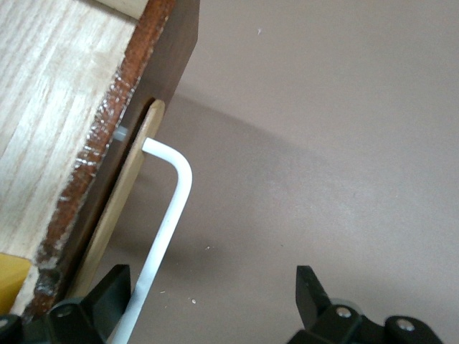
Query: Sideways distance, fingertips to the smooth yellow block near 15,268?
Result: left by 4.4 inches
